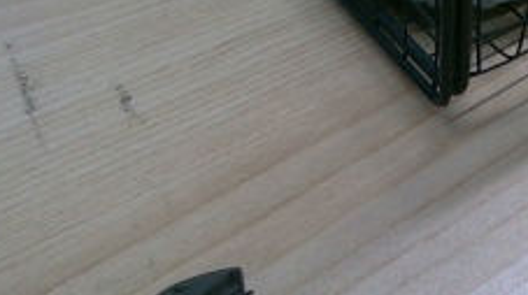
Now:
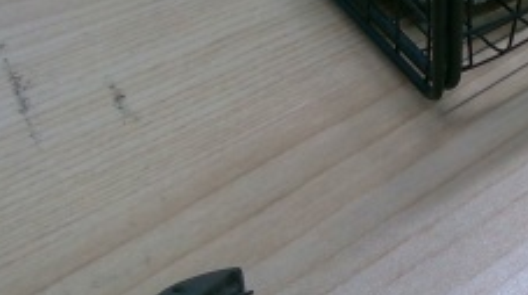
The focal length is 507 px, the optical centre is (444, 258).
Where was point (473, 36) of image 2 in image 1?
[482, 41]
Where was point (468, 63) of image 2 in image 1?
[476, 69]
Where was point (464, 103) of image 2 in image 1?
[470, 110]
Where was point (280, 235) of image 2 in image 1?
[284, 241]
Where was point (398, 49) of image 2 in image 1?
[406, 54]
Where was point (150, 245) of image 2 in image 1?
[153, 248]
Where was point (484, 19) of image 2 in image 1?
[494, 24]
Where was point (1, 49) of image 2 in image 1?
[9, 49]
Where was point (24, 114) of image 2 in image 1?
[31, 115]
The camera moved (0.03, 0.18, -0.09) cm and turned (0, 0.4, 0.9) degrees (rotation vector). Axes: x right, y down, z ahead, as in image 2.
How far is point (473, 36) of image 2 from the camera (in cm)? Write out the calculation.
Match in image 1: (482, 41)
Lens distortion: small
With the camera's turn undone = (482, 41) rotated by (0, -0.4, -0.9) degrees = (475, 41)
Parallax in y = 41 − 36 = 5 px, too small to triangulate
Depth by eye ≈ 13.2 cm
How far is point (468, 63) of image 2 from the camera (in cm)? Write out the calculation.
Match in image 1: (476, 69)
Lens distortion: small
With the camera's turn undone = (476, 69) rotated by (0, -0.4, -0.9) degrees = (469, 69)
Parallax in y = 69 − 63 = 6 px, too small to triangulate
Depth by eye ≈ 13.4 cm
